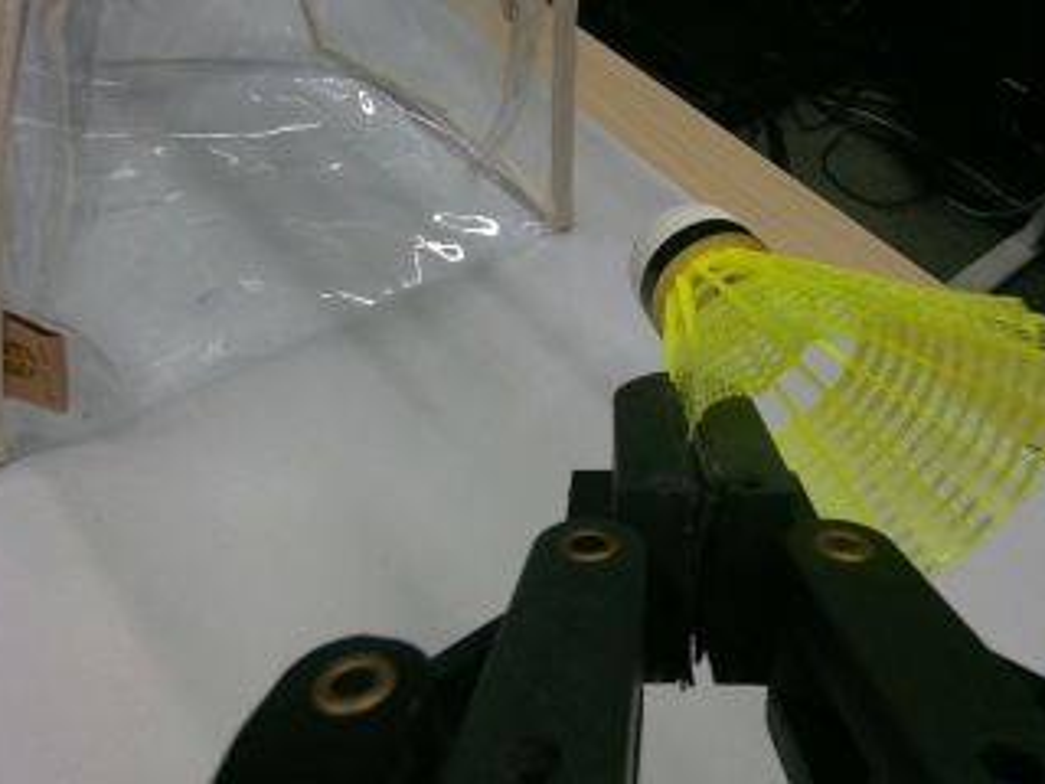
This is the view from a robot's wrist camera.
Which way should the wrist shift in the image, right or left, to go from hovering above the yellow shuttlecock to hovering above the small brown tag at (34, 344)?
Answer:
Left.
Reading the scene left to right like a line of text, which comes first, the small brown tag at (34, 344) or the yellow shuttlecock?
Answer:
The small brown tag.
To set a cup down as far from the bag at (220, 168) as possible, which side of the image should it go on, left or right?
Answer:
Right.
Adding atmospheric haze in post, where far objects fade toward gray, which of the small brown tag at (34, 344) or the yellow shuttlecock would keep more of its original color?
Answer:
The yellow shuttlecock.
